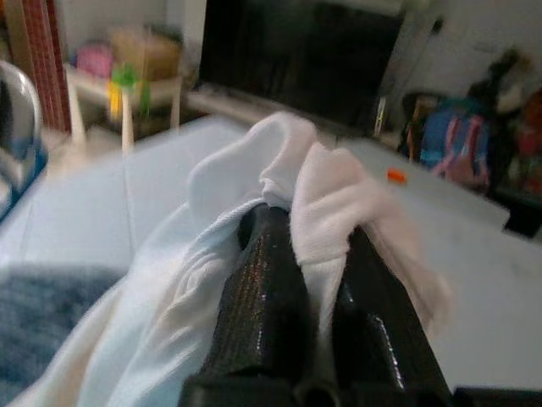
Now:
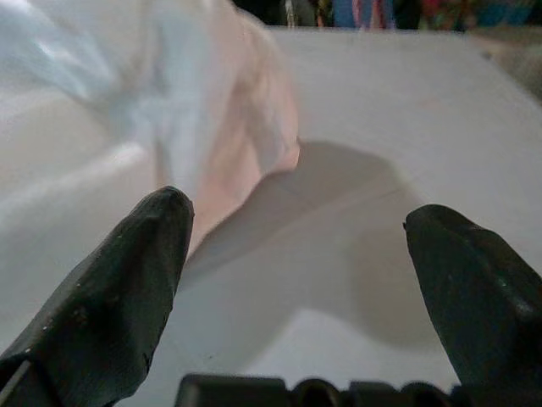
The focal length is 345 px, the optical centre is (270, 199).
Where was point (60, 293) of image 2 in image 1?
on the gripper
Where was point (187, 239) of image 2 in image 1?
on the gripper
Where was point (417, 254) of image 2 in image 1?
on the gripper
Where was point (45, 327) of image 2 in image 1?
on the gripper
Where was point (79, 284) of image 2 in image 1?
on the gripper
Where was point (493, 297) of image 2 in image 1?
on the gripper
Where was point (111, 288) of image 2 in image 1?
on the gripper
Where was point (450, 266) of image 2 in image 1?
on the gripper
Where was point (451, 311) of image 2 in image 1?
on the gripper
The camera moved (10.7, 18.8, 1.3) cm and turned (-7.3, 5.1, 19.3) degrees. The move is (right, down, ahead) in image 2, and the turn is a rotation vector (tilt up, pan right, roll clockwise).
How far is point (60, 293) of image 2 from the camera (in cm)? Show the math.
Same point in image 1: it moves with the camera, so can't triangulate
Depth ≈ 6.1 cm
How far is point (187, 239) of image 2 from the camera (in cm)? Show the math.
Same point in image 1: it moves with the camera, so can't triangulate
Depth ≈ 9.9 cm
